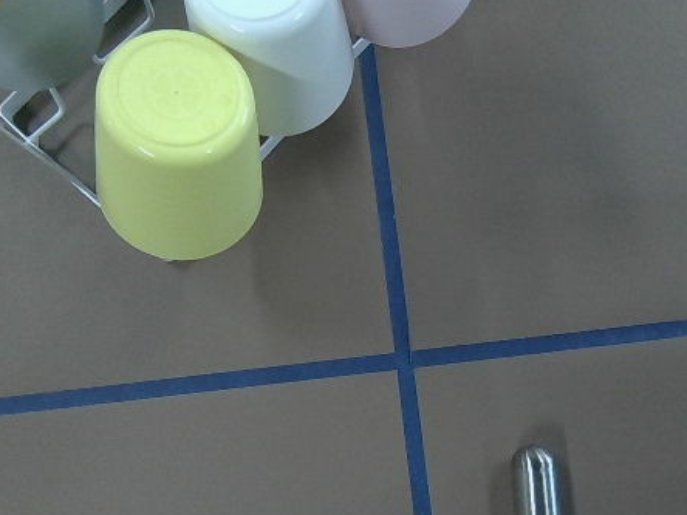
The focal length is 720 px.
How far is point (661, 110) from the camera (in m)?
0.43
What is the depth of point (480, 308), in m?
0.41
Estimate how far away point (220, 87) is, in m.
0.27
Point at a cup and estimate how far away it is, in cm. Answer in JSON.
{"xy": [178, 183], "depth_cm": 27.1}
